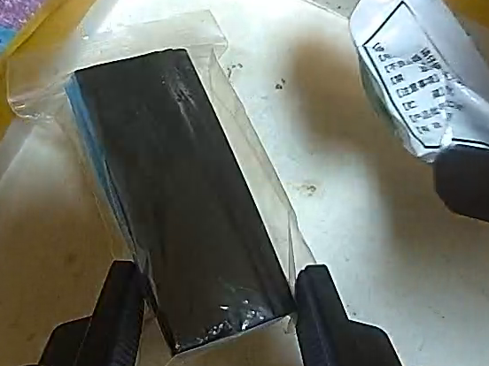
The estimated width of the black packet at pixel (166, 169) is 1.2 inches.
The black packet at pixel (166, 169) has a depth from the camera of 4.9 inches.
